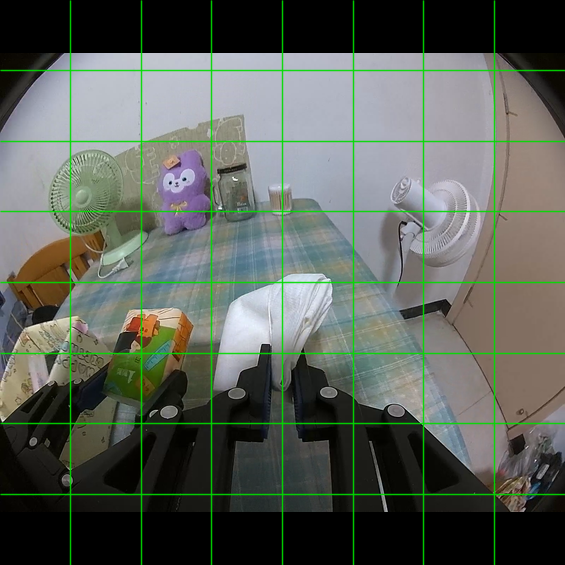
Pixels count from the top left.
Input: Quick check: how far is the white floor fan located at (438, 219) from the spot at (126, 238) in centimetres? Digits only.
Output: 91.0
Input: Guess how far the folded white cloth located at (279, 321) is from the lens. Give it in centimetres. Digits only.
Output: 12.1
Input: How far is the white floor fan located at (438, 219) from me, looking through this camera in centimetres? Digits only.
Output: 46.8
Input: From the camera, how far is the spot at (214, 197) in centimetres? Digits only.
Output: 55.8
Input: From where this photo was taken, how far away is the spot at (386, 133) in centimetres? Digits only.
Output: 47.5
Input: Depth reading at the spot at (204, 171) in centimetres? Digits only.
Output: 48.3
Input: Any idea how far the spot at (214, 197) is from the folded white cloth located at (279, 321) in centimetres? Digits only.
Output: 56.1
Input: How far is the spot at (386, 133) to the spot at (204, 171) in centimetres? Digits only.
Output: 56.0
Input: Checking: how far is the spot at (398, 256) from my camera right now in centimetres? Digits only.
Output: 79.5
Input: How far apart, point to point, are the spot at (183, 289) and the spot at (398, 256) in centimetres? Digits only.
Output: 80.8
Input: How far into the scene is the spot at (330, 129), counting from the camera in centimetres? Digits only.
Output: 47.3
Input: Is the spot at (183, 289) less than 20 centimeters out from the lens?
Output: No.
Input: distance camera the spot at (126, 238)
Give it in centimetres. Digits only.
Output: 51.9
